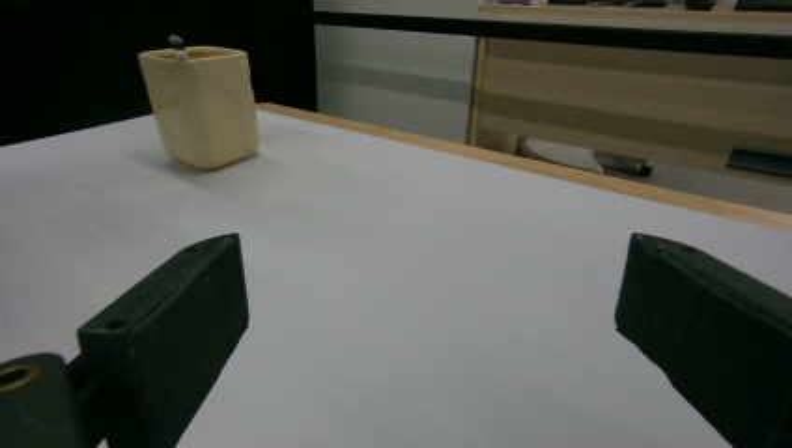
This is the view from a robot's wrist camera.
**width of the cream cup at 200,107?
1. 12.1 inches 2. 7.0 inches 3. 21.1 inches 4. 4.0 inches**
4.

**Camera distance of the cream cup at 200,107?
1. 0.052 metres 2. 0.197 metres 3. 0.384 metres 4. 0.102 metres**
3.

